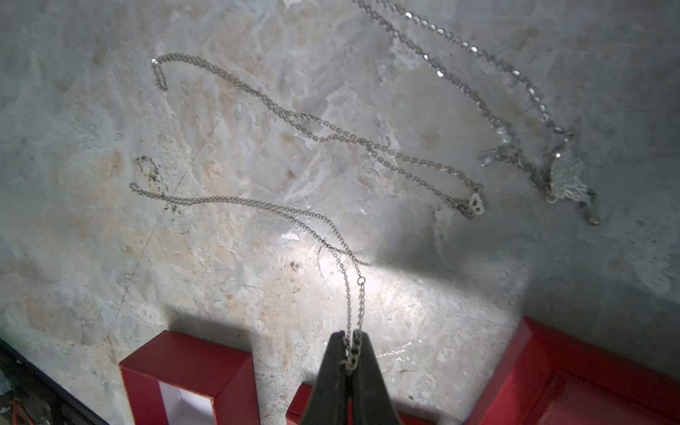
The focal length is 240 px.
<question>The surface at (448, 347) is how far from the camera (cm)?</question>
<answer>I'd estimate 12.0 cm.</answer>
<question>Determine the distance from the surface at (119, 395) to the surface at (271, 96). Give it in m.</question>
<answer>Somewhere around 0.306 m.</answer>
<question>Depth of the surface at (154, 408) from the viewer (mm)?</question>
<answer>Depth: 176 mm.</answer>
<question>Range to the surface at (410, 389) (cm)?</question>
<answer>Depth: 13.2 cm.</answer>
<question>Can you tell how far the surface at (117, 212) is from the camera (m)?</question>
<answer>0.172 m or so.</answer>
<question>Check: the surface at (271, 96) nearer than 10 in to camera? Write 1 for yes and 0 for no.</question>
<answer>1</answer>
